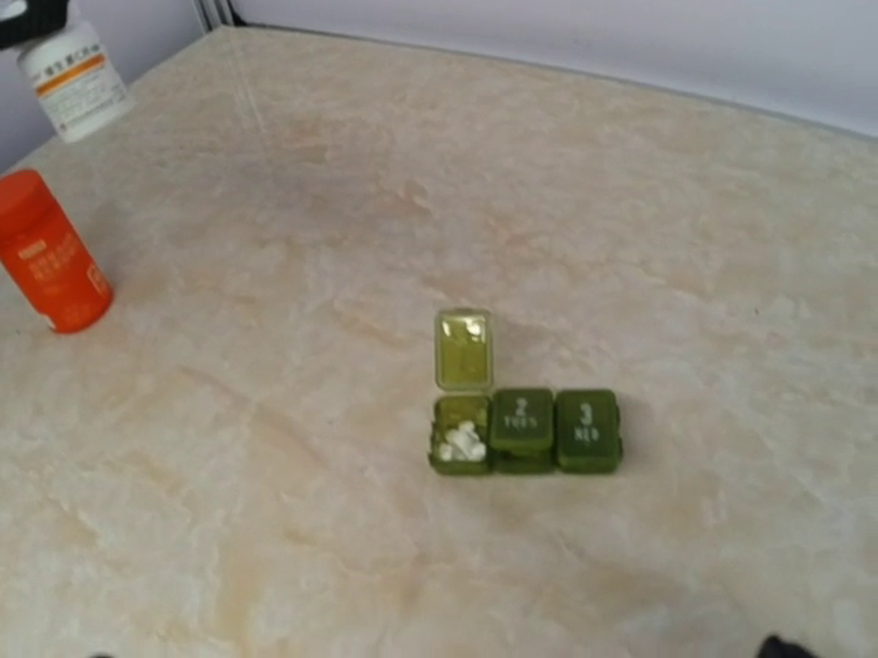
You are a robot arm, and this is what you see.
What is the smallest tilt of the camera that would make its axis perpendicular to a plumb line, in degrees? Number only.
46
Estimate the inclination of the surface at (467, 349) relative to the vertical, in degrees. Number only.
44
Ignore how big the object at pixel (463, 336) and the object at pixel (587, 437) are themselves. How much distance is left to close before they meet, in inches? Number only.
1
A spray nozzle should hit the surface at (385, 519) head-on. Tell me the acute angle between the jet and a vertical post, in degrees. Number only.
0
